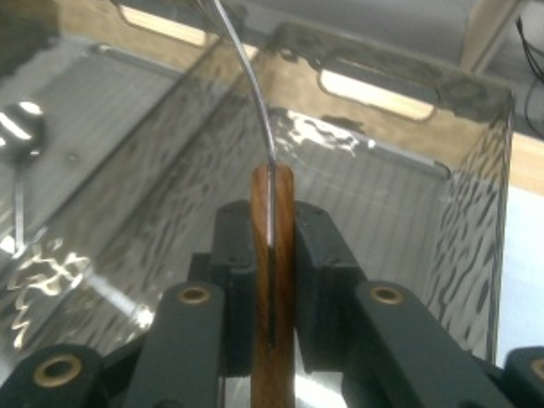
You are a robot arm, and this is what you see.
### Distance of the spot at 145,228 from the lens? In centimeters, please. Just the number.
22.6

### In this picture, how far from the camera is the wooden-handled utensil near 272,287? In centimeters, please. Just the number.
8.3

### Depth to the spot at 410,76, please. In centimeters, please. Just the number.
27.0

